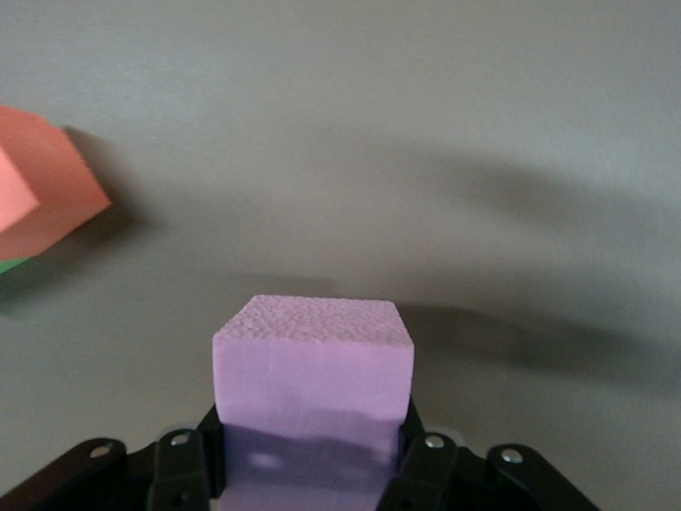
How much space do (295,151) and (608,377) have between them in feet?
0.776

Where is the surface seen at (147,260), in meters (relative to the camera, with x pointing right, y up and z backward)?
(-0.123, 0.000, -0.256)

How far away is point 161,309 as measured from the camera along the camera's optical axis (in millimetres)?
261

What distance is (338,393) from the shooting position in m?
0.117

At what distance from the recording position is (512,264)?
9.65 inches

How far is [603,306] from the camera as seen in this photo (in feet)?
0.810

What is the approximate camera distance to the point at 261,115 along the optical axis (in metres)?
0.239

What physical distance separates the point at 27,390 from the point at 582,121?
0.387 m

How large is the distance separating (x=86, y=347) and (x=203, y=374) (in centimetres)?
7.9

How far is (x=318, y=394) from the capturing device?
0.117 metres

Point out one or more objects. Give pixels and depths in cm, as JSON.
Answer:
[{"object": "pink block", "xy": [314, 367], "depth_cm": 11.6}]

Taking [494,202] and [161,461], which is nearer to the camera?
[161,461]

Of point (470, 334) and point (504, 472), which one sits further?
point (470, 334)

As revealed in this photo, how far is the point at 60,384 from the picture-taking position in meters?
0.273

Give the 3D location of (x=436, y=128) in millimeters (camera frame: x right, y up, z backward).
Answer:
(53, 75, -235)

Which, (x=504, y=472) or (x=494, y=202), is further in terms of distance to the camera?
(x=494, y=202)

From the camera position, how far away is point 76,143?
0.247 meters

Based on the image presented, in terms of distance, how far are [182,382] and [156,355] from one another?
0.024 m
